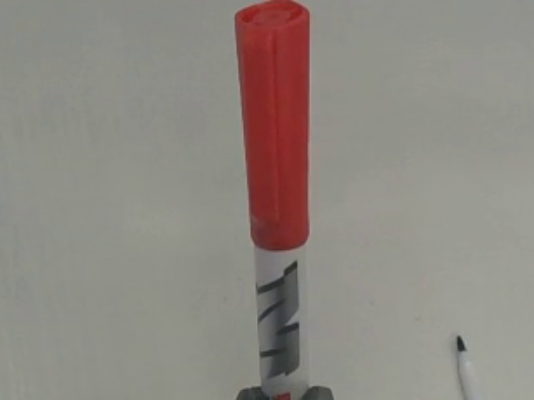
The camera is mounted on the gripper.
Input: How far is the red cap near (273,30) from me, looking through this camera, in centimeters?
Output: That's 10.1 cm.
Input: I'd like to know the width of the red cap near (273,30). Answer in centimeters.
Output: Best guess: 1.0 cm.
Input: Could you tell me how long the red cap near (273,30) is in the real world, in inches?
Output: It's about 1.6 in long.
